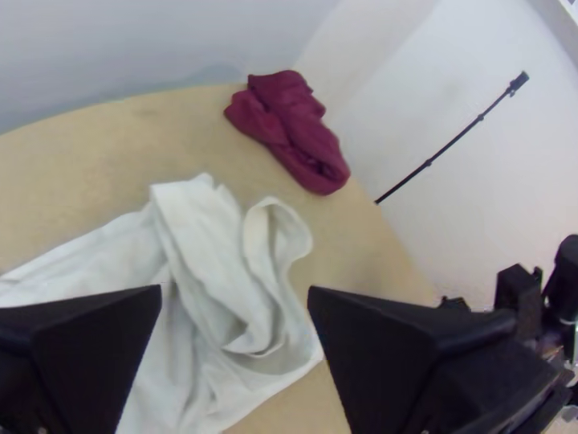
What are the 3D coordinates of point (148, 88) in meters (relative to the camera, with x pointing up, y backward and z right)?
(0.265, -0.461, -0.269)

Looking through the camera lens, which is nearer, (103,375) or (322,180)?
(103,375)

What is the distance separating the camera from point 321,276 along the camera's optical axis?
1.132 ft

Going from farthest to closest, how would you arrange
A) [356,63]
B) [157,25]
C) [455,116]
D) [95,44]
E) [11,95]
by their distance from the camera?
[455,116] > [356,63] > [157,25] > [95,44] > [11,95]

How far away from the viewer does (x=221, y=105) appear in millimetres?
408

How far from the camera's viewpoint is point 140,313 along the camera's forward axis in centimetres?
8.2

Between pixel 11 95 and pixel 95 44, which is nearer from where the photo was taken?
pixel 11 95

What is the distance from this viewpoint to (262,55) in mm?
657

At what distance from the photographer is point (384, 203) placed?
5.865ft

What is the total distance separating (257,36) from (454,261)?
174.4cm

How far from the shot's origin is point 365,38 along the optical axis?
38.11 inches

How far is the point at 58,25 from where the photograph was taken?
20.4cm

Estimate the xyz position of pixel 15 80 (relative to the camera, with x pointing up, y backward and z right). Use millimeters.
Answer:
(203, -206, -367)

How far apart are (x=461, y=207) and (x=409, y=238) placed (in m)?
0.432

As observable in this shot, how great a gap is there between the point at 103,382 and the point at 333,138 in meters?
0.418

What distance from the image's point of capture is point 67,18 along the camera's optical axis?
0.209m

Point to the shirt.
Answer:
(213, 265)

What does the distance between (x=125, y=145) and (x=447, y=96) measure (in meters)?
1.638
